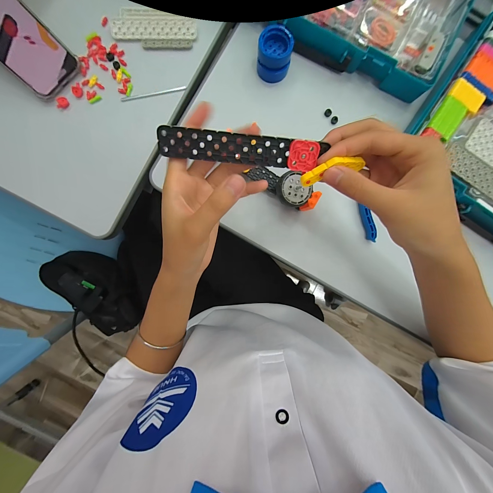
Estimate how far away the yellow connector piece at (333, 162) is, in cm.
20.0
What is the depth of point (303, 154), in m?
0.197
